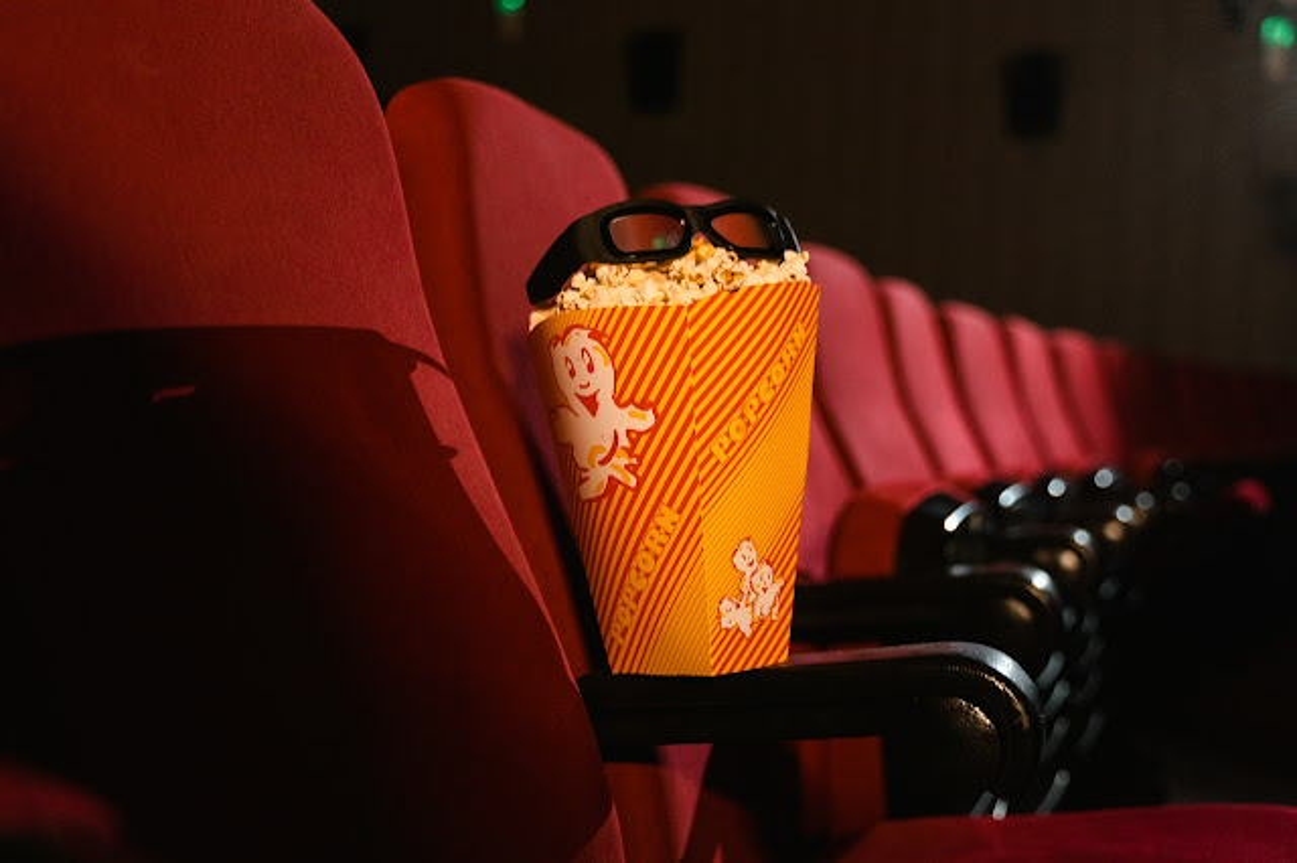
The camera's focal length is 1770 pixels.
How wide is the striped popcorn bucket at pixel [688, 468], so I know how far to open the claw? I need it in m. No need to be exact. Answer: 0.13 m
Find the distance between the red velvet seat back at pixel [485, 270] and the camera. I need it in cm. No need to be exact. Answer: 108 cm
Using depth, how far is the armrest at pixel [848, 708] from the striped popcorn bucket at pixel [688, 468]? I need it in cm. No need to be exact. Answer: 15 cm
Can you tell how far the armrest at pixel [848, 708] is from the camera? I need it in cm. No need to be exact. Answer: 95 cm
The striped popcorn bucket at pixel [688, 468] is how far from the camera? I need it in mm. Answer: 958 mm
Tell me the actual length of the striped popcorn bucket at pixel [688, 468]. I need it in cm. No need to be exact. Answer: 20 cm
